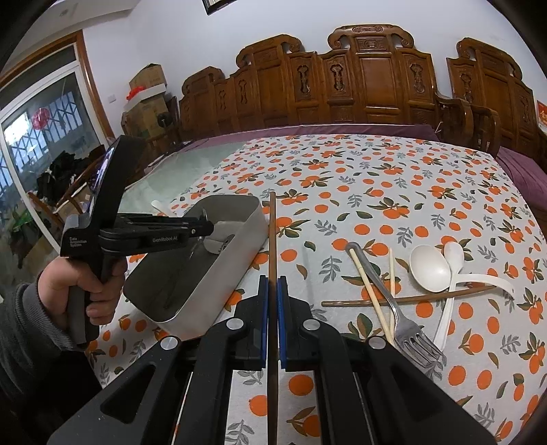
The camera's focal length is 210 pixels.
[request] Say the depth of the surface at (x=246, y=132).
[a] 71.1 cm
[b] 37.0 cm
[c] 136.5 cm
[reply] c
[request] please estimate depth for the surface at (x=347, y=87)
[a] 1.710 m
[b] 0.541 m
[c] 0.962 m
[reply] c
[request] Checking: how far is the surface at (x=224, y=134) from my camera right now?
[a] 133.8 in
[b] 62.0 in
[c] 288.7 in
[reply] b
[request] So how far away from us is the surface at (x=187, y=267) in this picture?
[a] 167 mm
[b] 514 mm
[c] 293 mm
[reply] c
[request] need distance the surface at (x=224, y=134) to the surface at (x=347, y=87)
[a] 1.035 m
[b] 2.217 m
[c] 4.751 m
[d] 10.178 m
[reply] a
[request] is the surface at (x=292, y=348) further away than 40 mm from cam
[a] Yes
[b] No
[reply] a
